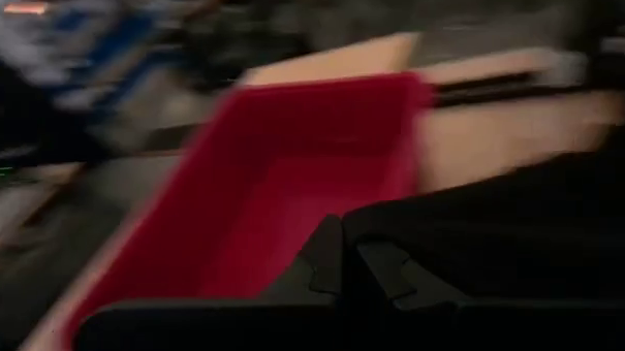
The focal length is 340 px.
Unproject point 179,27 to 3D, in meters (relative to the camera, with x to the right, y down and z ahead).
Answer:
(-1.393, -1.553, 3.509)

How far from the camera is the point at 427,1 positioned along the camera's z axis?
3.016 meters

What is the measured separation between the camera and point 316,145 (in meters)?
0.778

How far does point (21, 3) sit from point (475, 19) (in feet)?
16.511

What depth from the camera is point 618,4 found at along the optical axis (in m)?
0.511

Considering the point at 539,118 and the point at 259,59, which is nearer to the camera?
the point at 539,118

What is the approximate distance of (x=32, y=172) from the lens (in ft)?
7.448

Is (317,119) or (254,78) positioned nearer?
(317,119)

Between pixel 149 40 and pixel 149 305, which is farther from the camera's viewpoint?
pixel 149 40

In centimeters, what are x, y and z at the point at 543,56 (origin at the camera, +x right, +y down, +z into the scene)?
(51.7, -26.6, 72.5)

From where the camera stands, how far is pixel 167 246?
0.623 metres

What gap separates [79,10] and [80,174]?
133.08 inches

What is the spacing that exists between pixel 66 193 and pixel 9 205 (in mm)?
321

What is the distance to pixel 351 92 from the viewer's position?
0.622 m

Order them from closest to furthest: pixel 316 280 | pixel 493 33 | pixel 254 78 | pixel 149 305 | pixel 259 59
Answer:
1. pixel 149 305
2. pixel 316 280
3. pixel 254 78
4. pixel 493 33
5. pixel 259 59

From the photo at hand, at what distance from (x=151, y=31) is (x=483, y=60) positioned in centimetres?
515.2

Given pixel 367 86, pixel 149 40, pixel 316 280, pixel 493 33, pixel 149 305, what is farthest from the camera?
pixel 149 40

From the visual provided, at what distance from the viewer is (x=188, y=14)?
344.0 centimetres

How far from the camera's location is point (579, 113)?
0.604 meters

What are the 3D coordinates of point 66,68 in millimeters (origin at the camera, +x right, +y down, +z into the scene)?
(-3135, -1365, 4296)

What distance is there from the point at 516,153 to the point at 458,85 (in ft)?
0.854

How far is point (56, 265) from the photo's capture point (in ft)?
7.272

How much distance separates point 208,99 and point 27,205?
2.236 metres
